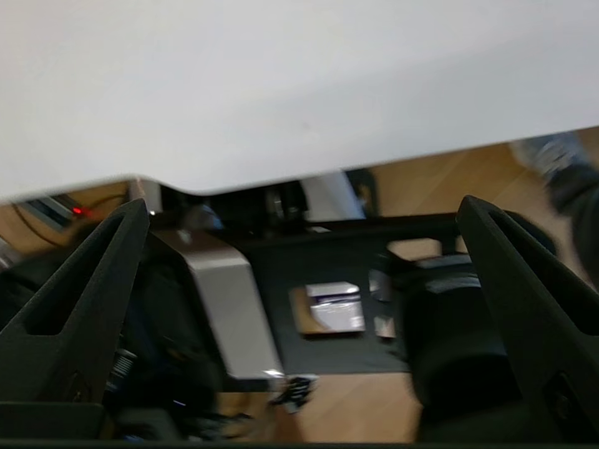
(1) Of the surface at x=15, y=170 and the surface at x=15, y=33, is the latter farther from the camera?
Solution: nope
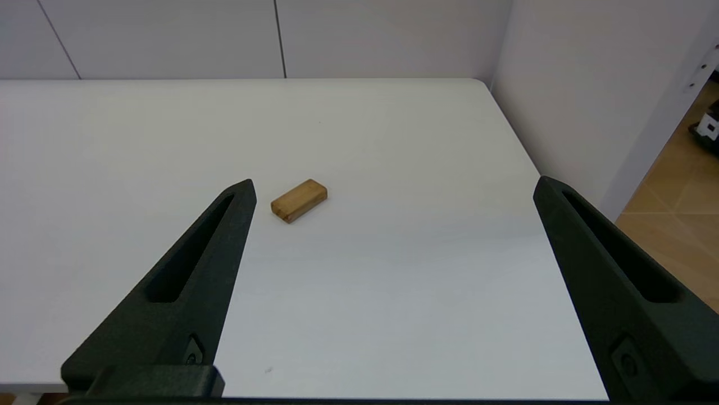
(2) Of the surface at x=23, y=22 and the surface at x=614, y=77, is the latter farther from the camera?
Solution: nope
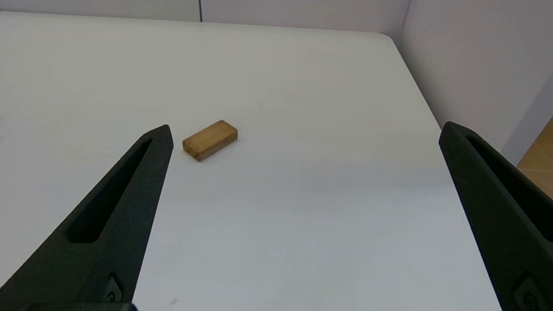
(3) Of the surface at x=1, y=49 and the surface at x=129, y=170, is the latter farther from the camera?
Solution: nope
